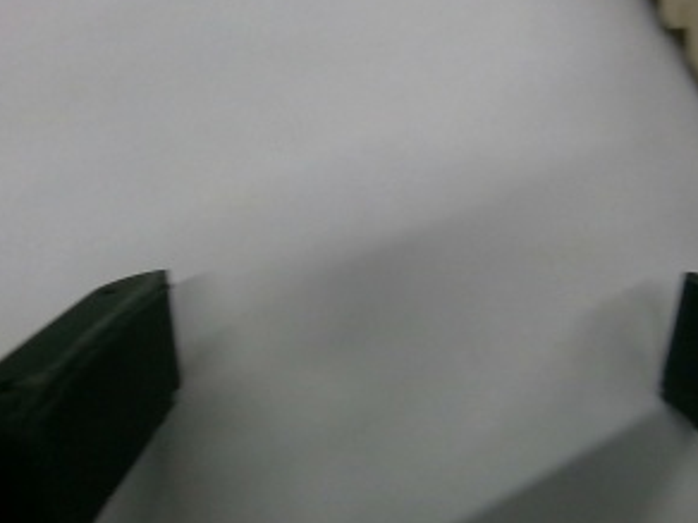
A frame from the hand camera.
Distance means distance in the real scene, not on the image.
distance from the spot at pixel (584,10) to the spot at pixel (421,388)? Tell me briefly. I get 4.6 in.
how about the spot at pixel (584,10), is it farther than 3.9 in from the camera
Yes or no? Yes
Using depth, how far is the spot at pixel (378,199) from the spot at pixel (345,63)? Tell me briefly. Somewhere around 1.7 in.
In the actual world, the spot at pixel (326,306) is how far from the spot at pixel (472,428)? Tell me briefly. Somewhere around 1.5 in.
